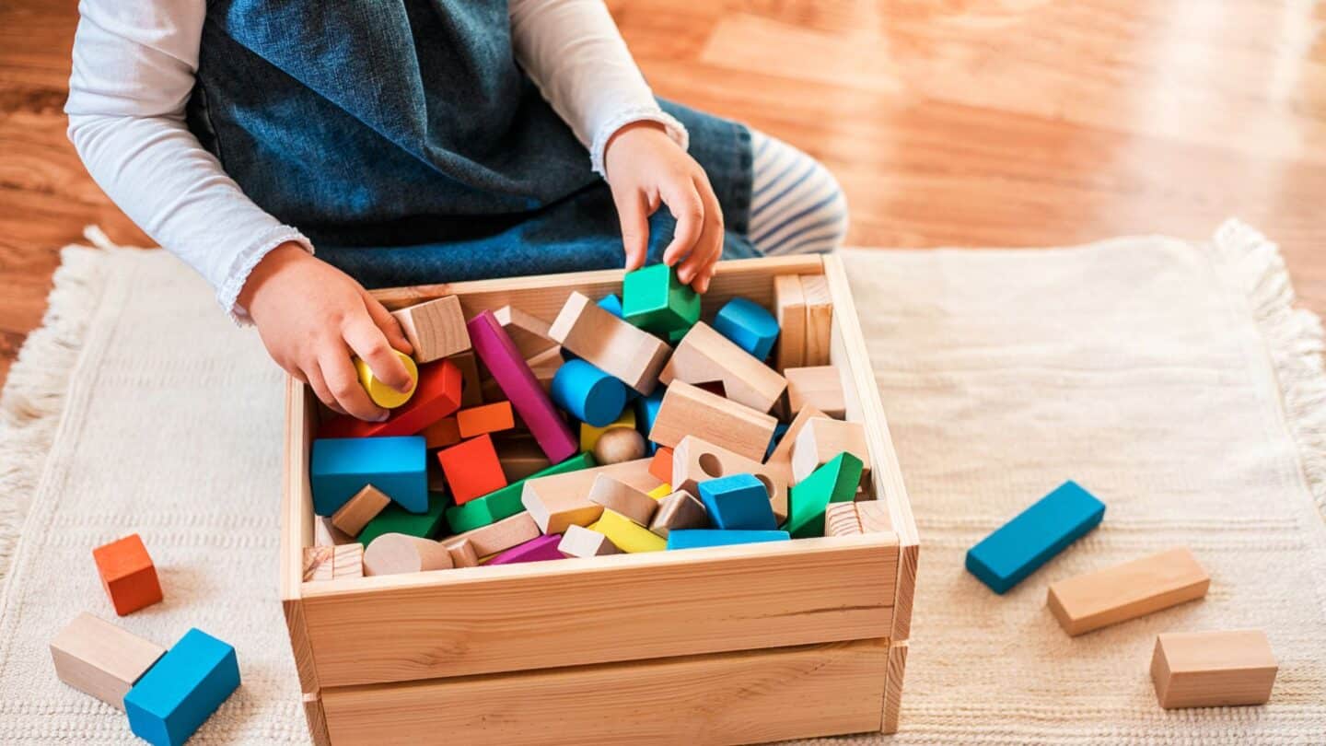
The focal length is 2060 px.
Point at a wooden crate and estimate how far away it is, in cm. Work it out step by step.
Location: (615, 607)
Edge pixels: (292, 638), (913, 570)
Size in the image = √((913 - 292)² + (638 - 570)²) = 625 px
True size ≈ 26.1 cm
Distance = focal length × true size / size in the image = 2060 × 26.1 / 625 = 86.0 cm
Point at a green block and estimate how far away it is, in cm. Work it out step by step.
Location: (505, 498)
Edge pixels: (449, 526), (593, 454)
Size in the image = √((593 - 449)² + (526 - 454)²) = 161 px
True size ≈ 7.2 cm
Distance = focal length × true size / size in the image = 2060 × 7.2 / 161 = 92.1 cm
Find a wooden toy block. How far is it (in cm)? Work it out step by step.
Location: (1127, 591)
Edge pixels: (1052, 611), (1204, 570)
Size in the image = √((1204 - 1052)² + (611 - 570)²) = 157 px
True size ≈ 7.5 cm
Distance = focal length × true size / size in the image = 2060 × 7.5 / 157 = 98.4 cm
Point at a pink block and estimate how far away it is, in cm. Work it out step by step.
Location: (521, 387)
Edge pixels: (475, 316), (568, 457)
Size in the image = √((568 - 475)² + (457 - 316)²) = 169 px
True size ≈ 7.7 cm
Distance = focal length × true size / size in the image = 2060 × 7.7 / 169 = 93.9 cm
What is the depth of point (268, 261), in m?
0.925
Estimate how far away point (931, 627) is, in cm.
98.4
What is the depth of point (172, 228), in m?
0.938
